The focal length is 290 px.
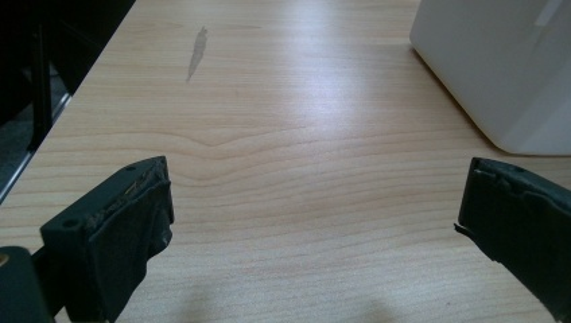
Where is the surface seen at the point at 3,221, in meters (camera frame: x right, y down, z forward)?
(-0.122, 0.026, 0.126)

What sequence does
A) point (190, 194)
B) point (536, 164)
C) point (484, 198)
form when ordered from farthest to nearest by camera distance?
point (536, 164), point (190, 194), point (484, 198)

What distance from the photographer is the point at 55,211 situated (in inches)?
5.11

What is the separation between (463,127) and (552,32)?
0.069 meters

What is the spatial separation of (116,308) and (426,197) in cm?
14.2

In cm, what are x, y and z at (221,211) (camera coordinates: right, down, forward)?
(-3.0, 2.4, 13.7)

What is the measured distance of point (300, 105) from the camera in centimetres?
19.8

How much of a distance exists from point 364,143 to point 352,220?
56mm

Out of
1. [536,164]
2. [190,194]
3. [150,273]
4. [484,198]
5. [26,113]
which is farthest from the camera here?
[26,113]

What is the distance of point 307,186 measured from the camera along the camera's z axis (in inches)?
5.94

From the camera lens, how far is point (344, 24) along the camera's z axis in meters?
0.298

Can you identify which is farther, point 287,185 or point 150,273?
point 287,185

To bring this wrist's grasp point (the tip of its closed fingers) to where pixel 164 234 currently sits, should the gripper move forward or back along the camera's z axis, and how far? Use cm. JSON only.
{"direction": "back", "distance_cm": 3.0}

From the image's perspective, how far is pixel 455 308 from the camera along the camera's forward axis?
11.4cm

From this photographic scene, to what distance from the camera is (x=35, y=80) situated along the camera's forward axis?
94.1 cm

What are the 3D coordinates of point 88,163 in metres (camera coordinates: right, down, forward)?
(-0.103, 0.001, 0.151)

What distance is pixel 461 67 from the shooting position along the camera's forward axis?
0.197 m

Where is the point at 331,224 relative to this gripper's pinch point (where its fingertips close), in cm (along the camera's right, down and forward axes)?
(1.2, 2.2, 2.3)

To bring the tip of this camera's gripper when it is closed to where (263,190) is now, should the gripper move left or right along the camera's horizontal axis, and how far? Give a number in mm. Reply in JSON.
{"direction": "left", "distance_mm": 21}

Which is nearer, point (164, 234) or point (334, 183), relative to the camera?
point (164, 234)

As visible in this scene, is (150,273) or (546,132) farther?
(546,132)

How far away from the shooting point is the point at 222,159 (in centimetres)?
16.0

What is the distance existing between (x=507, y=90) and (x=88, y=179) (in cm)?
22.8

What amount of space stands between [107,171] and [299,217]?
101mm

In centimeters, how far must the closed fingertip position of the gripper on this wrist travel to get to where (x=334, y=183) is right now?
4.3

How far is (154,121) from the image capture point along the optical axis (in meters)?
0.176
